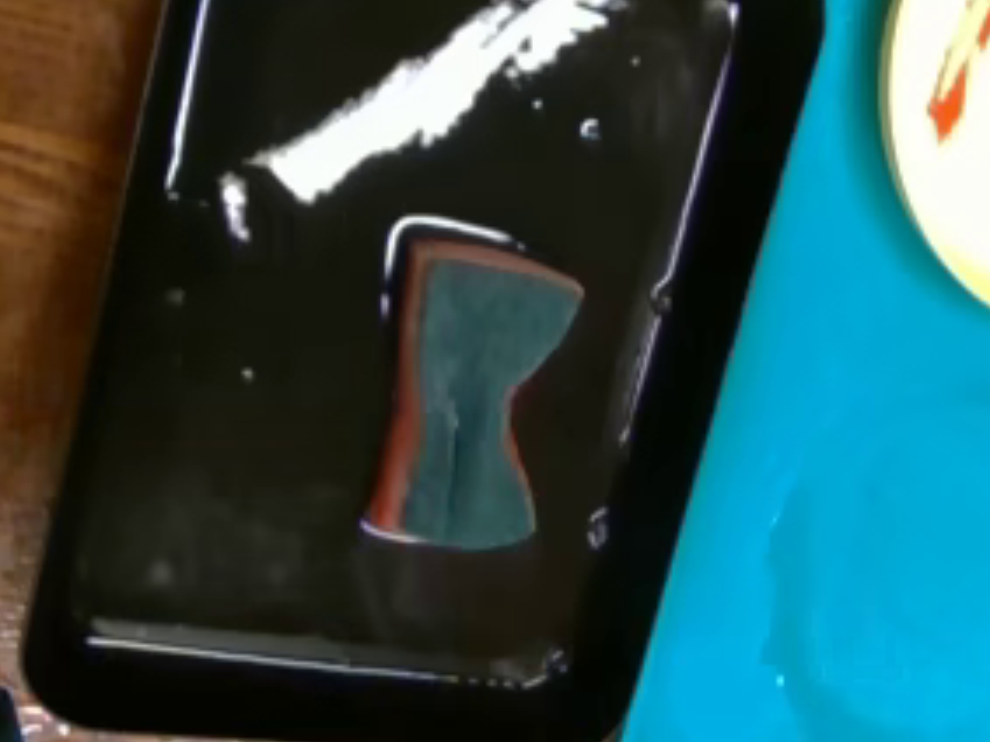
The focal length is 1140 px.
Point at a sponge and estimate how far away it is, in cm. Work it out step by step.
Pixel: (491, 306)
Edges: (444, 544), (499, 251)
Apparent size = √((499 - 444)² + (544 - 251)²) = 298 px
Actual size ≈ 9.9 cm
Depth = focal length · actual size / apparent size = 1140 · 9.9 / 298 = 37.9 cm
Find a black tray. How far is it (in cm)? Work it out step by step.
Pixel: (460, 5)
Edges: (120, 221), (723, 364)
Apparent size = √((723 - 120)² + (364 - 221)²) = 620 px
Actual size ≈ 19.2 cm
Depth = focal length · actual size / apparent size = 1140 · 19.2 / 620 = 35.3 cm
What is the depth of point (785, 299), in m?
0.41
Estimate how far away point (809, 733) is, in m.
0.45
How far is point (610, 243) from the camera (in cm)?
38.0
